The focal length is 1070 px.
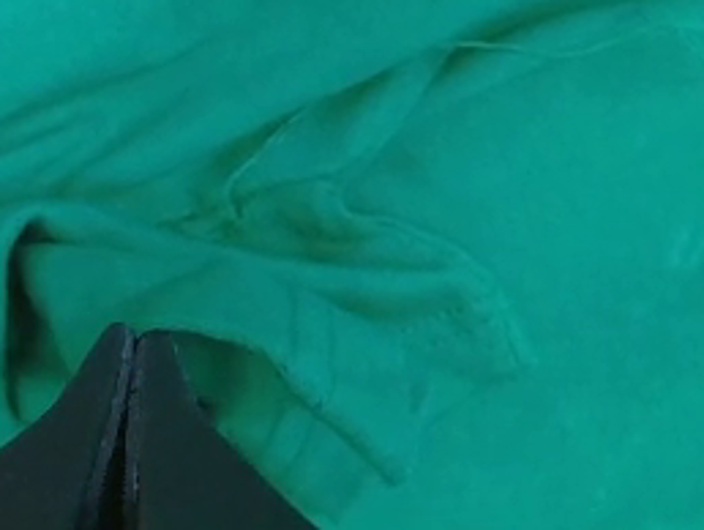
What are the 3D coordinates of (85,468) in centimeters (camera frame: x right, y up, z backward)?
(-2.3, -1.8, -9.2)

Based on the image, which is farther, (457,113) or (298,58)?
(457,113)

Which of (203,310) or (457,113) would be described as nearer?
(203,310)

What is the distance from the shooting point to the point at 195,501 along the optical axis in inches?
3.38

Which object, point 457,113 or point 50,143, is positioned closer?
point 50,143

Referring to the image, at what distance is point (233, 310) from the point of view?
21.7 cm

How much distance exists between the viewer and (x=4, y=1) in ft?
0.635

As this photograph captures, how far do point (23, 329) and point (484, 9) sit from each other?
0.109 m

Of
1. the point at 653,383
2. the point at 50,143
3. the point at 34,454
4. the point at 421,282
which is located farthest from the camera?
the point at 653,383

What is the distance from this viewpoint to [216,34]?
20.5cm

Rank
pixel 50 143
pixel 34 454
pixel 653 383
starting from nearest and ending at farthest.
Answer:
pixel 34 454 → pixel 50 143 → pixel 653 383

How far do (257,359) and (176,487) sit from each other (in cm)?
13.7

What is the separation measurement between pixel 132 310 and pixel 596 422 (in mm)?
113

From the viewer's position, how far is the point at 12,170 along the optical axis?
7.75 inches

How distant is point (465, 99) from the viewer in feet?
0.775

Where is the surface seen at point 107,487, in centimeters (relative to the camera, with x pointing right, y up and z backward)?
(-2.1, -2.0, -9.3)

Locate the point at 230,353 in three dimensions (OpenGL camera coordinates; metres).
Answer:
(-0.026, -0.018, -0.223)

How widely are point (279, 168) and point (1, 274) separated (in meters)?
0.061

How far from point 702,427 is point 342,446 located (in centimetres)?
8.7

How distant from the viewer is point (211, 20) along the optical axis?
8.00 inches

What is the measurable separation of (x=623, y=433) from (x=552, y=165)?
0.212ft

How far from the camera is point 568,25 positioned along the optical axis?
234 millimetres

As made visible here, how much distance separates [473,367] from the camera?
0.246m
